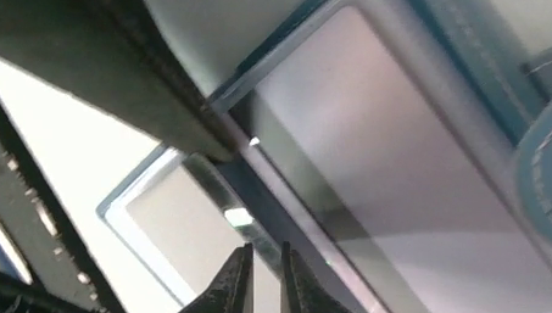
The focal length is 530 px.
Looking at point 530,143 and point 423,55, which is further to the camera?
point 423,55

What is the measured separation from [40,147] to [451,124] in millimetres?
168

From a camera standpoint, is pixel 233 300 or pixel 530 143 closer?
pixel 530 143

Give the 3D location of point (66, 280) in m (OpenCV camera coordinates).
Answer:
(-0.106, 0.063, 0.259)

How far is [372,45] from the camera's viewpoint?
0.119 meters

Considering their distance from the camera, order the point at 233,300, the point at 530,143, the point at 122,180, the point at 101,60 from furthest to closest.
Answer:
1. the point at 122,180
2. the point at 101,60
3. the point at 233,300
4. the point at 530,143

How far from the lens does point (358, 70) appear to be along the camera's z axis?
12.3 centimetres

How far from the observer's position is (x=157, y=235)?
0.658 ft

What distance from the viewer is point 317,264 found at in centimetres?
15.5

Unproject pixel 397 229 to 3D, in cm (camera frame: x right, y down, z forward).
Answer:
(3.2, 1.9, 13.6)

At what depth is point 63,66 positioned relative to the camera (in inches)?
5.12

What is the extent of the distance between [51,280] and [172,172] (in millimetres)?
135

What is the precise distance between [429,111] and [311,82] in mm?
29

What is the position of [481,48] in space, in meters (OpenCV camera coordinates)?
(0.044, -0.023, 0.115)

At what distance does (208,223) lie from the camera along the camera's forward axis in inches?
7.15

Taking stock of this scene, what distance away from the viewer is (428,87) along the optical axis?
11.9 cm

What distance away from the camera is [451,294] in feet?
0.446

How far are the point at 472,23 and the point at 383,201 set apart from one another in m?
0.047

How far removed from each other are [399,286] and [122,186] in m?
0.111

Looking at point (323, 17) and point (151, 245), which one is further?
point (151, 245)

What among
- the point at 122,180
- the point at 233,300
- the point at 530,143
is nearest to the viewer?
the point at 530,143

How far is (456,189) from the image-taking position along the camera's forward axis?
4.84 inches

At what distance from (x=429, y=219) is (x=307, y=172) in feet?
0.111
